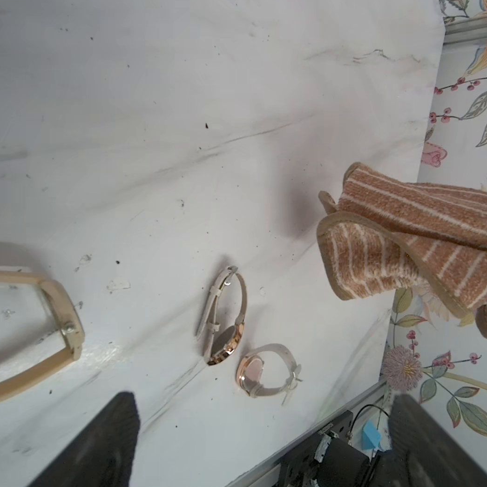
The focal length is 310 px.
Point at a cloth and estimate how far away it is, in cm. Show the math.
Pixel: (461, 240)
Opposite edges: (442, 301), (472, 189)
Size in the image = √((472 − 442)² + (301 − 189)²) = 116 px
Real size ≈ 7.8 cm
Depth = focal length × real size ÷ size in the image = 310 × 7.8 ÷ 116 = 20.8 cm
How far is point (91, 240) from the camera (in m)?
0.167
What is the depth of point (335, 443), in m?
0.431
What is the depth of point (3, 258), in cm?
14.0
